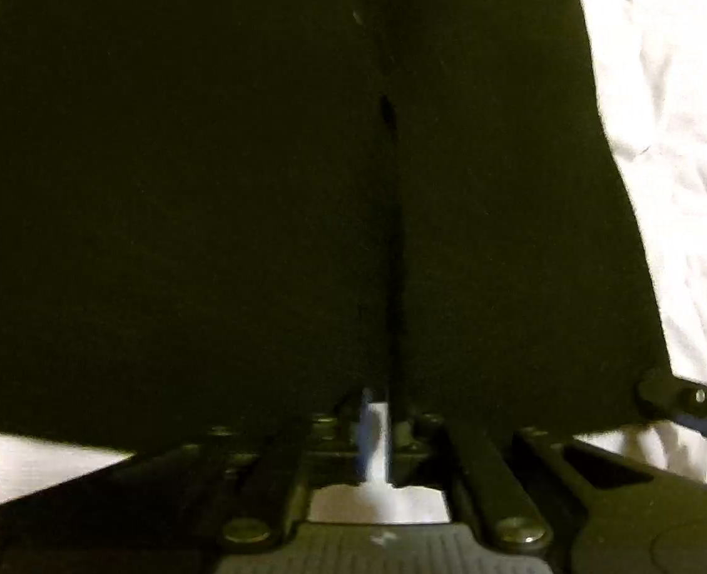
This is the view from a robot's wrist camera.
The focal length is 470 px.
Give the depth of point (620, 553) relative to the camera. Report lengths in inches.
1.9 in.
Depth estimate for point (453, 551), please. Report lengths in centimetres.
5.6 cm.
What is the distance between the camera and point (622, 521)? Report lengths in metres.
0.054 m.
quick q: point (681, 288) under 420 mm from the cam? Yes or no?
Yes.
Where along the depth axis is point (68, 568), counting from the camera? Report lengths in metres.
0.045 m.
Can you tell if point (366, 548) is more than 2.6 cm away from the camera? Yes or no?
Yes.
